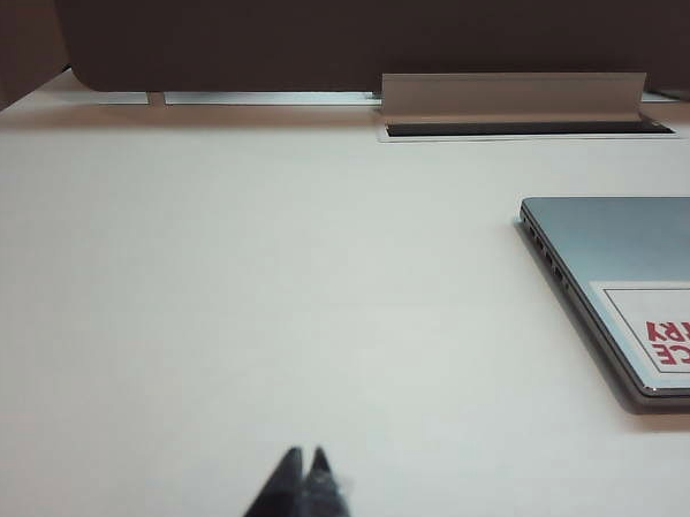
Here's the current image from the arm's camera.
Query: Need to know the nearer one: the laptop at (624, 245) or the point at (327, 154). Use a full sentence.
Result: In this photo, of the laptop at (624, 245) and the point at (327, 154), the one closer to the camera is the laptop at (624, 245).
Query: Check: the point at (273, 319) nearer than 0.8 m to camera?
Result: yes
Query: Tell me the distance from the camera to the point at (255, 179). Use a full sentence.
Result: Along the camera's viewing axis, the point at (255, 179) is 0.542 m out.
